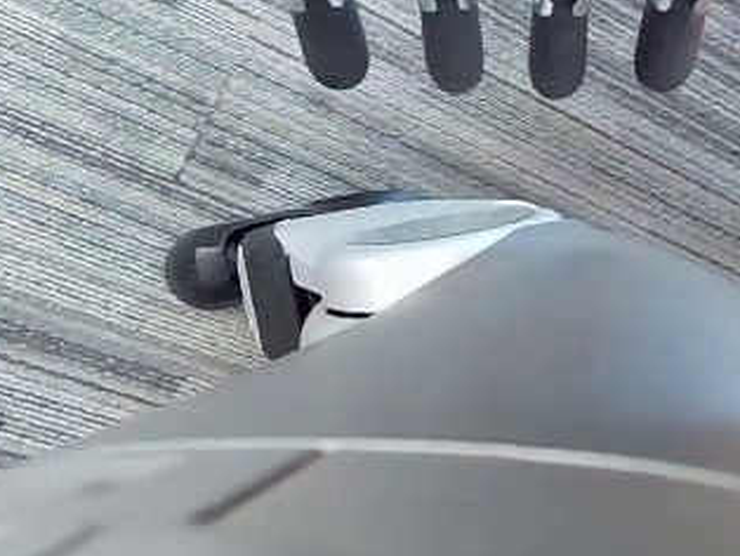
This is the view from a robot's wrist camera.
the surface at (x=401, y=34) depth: 22.2 in
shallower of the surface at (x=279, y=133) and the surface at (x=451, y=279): the surface at (x=451, y=279)
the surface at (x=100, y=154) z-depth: 20.5 in
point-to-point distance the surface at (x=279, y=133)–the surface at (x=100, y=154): 4.4 in
